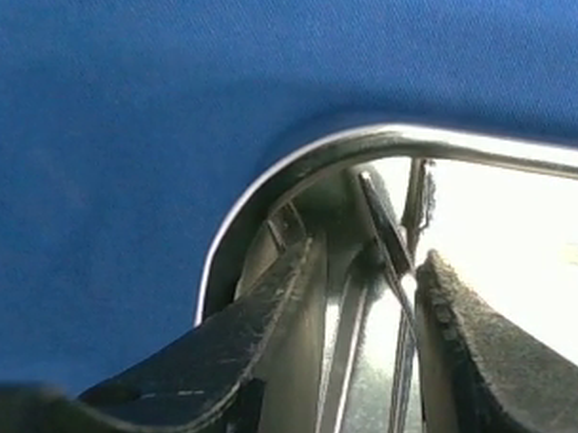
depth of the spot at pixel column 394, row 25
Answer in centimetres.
approx. 14.8 centimetres

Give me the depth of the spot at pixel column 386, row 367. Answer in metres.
approx. 0.176 metres

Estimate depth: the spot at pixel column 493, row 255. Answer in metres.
approx. 0.168 metres

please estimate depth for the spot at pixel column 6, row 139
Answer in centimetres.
approx. 15.2 centimetres

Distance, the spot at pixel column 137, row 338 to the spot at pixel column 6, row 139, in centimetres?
approx. 5.0 centimetres

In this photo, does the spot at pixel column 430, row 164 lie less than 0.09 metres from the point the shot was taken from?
no

